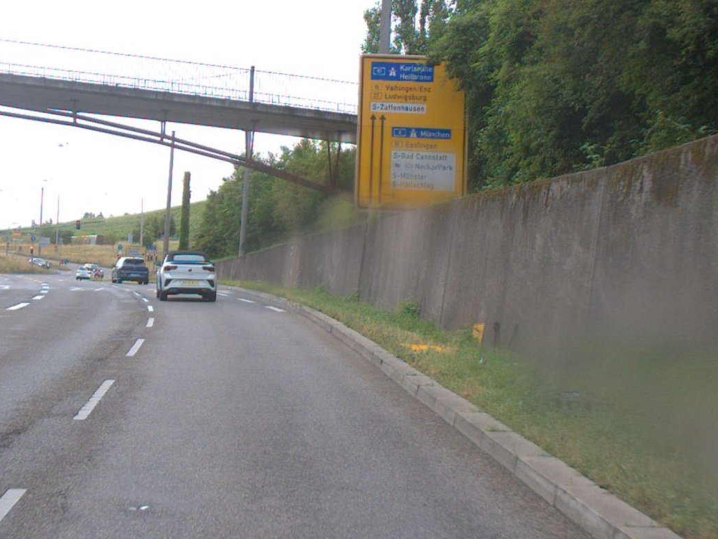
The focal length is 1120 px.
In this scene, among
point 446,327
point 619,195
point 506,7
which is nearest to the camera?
point 619,195

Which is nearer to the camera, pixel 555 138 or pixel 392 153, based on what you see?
pixel 555 138

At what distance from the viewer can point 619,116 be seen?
18828mm

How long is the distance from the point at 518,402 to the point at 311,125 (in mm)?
34080

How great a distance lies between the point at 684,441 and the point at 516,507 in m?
1.51

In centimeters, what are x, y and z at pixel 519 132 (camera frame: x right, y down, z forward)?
(294, -240, 2082)

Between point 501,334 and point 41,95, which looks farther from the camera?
point 41,95

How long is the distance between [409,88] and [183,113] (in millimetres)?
16712

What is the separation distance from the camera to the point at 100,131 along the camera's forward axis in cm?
4392

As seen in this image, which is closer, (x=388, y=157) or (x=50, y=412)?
(x=50, y=412)

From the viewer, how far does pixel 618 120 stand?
61.9 feet

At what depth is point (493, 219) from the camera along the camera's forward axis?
16641 millimetres

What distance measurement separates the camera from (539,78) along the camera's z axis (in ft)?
61.8

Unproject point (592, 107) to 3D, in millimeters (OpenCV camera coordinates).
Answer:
(3536, -2345, 17286)

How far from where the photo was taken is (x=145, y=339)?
747 inches

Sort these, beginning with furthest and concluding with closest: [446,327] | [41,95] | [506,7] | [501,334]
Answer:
[41,95] > [506,7] > [446,327] > [501,334]

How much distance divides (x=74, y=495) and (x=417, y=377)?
6.64m

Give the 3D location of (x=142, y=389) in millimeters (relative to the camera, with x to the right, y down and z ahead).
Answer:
(-2347, 1242, 12024)

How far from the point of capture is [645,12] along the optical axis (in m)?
13.2

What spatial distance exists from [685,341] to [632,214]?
1927 millimetres

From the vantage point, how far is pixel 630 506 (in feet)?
21.3

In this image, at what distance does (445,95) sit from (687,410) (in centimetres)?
1978

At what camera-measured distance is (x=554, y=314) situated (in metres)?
13.0
